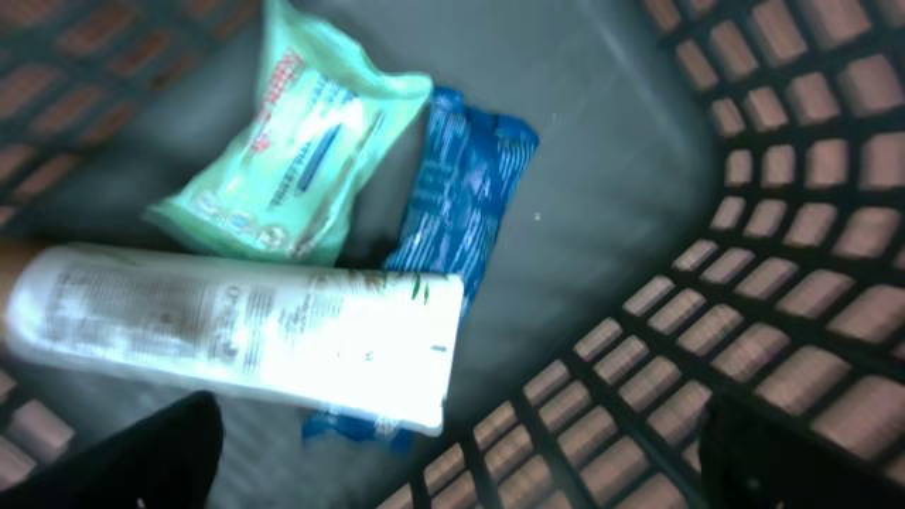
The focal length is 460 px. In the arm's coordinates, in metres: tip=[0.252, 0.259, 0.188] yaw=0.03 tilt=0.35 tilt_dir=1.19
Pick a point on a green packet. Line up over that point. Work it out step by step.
Green packet: at (262, 209)
Where the gripper would land: (415, 292)
Offset right in the image ≈ -0.069 m
Offset up in the image ≈ 0.037 m
Image right, in the arm's axes = (cos(yaw), sin(yaw)) = (cos(0.03), sin(0.03)) = (1.000, 0.030)
Image up, in the arm's axes = (-sin(yaw), cos(yaw)) = (-0.030, 1.000)
Move = offset right × image right + offset up × image up = -0.069 × (1.000, 0.030) + 0.037 × (-0.030, 1.000) = (-0.070, 0.035) m
New position = tip + move = (0.252, 0.259) + (-0.070, 0.035) = (0.182, 0.294) m
Length of the move = √((-0.070)² + 0.035²) = 0.078 m
Lined up before the move (within 0.02 m)? 0.078 ≥ 0.02, so no
